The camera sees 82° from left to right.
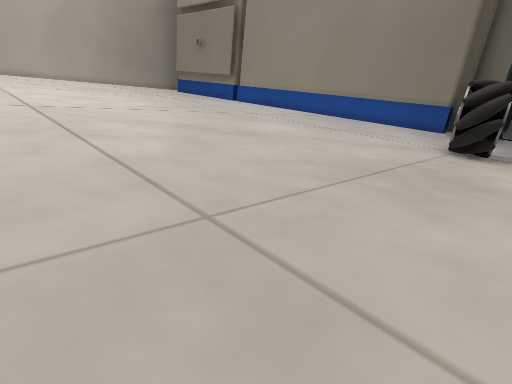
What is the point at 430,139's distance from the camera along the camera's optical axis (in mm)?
784

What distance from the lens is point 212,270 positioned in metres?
0.128

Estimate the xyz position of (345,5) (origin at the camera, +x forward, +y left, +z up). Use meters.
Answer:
(1.199, -0.366, 0.764)

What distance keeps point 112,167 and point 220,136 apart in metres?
0.235

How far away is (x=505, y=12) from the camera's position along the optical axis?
993 mm

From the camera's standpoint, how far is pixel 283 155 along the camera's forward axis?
1.243 feet

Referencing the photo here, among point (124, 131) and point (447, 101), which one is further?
point (447, 101)

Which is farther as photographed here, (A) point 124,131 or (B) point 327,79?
(B) point 327,79

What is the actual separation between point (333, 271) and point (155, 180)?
0.517 feet

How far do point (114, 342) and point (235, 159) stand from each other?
0.256 m

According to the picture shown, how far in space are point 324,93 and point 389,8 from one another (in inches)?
15.14

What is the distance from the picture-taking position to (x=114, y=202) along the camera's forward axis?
185mm

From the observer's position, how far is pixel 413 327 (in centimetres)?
10.8

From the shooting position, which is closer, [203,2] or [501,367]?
[501,367]

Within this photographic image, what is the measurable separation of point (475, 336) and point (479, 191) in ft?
0.856

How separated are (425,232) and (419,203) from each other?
6.5 centimetres

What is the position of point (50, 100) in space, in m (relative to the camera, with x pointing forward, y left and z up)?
(0.706, 0.496, 0.221)

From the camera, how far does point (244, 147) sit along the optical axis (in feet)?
1.320

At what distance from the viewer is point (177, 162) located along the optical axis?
291 millimetres

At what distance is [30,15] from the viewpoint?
177.4 centimetres

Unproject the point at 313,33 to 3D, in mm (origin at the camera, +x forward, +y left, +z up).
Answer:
(1322, -260, 716)

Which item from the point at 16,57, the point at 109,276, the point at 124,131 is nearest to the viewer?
the point at 109,276

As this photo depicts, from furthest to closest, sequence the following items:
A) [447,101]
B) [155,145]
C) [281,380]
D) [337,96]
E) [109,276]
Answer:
[337,96] > [447,101] > [155,145] > [109,276] > [281,380]
